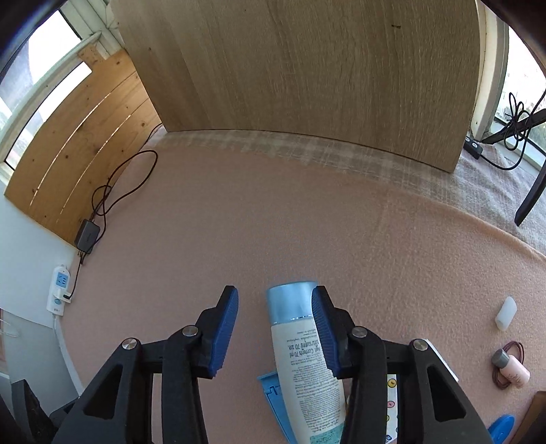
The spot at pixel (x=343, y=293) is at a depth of 0.166 meters.
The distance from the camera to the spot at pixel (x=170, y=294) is 0.219 meters.
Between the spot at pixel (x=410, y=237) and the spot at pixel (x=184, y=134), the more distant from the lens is the spot at pixel (x=184, y=134).
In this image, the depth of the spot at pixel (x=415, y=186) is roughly 0.182 meters.
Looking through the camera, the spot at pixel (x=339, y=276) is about 0.173 meters away.
